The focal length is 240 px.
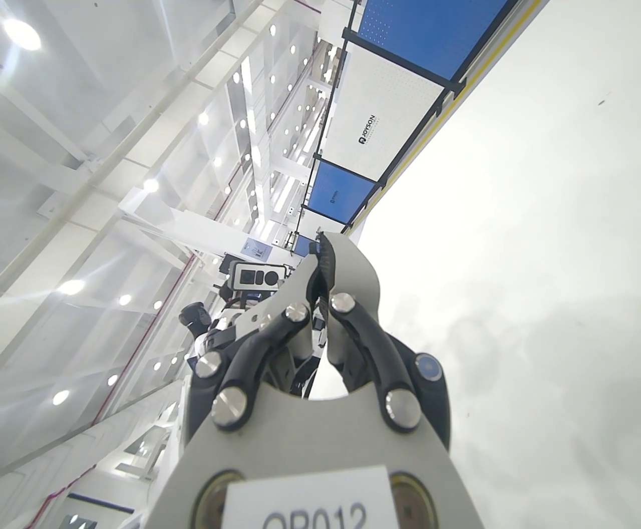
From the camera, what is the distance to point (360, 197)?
3487mm

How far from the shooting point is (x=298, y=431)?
0.189 ft

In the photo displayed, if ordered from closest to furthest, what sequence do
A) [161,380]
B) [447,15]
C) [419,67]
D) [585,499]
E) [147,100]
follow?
[585,499], [447,15], [419,67], [147,100], [161,380]

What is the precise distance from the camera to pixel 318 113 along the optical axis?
20.482 feet

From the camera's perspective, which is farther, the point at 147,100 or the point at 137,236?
the point at 137,236

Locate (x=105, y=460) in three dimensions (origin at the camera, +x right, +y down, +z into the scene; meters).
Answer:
(-4.065, 3.826, 3.977)

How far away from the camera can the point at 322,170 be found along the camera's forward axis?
3.280 metres

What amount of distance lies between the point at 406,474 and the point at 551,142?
0.257 meters

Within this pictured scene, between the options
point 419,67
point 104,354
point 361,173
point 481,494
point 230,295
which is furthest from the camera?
point 104,354

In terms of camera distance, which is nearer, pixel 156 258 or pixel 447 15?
pixel 447 15

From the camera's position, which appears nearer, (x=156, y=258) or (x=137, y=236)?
(x=137, y=236)

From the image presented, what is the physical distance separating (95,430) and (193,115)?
590.7 centimetres

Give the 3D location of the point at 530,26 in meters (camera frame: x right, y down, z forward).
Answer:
(0.249, -0.276, 0.274)

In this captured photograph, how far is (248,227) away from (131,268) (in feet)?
9.841

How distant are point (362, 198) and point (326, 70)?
4936 millimetres

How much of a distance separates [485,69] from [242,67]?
15.894ft

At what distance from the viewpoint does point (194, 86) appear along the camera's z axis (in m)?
3.936

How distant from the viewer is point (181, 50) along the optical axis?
12.597ft

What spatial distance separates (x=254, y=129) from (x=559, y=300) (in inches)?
253.25

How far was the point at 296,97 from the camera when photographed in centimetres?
608.7

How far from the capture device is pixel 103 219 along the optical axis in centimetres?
314.0

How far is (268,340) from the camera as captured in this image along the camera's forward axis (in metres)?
0.076

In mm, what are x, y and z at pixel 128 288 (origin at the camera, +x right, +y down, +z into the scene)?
(-3808, 706, 4249)
